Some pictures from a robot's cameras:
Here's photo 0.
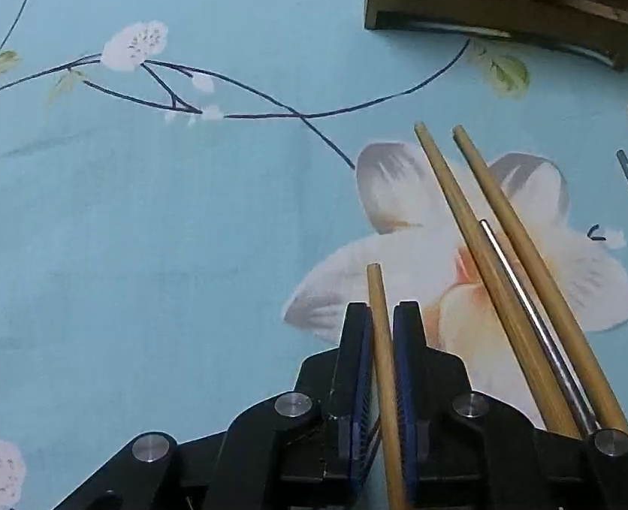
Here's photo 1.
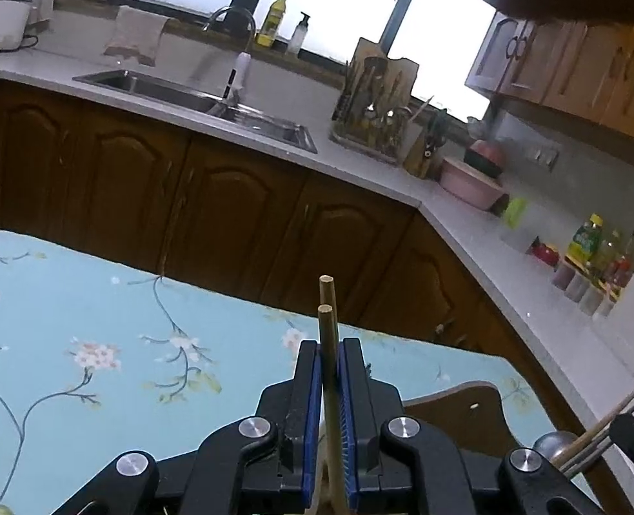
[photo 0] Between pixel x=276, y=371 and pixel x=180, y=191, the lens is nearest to pixel x=276, y=371.
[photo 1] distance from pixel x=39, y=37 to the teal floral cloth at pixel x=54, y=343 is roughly 66.9 inches
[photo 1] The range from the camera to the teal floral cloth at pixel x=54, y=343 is 12.1 inches.
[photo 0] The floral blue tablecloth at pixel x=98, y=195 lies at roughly 5.7 inches from the camera.
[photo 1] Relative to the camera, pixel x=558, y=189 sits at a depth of 52.0 inches.
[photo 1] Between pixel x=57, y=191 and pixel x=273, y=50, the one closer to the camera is pixel x=57, y=191.
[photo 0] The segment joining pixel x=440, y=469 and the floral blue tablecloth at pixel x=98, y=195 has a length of 5.2 inches.
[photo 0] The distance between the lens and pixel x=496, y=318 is 5.2 inches.
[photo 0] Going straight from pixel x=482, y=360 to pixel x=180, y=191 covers 4.2 inches.
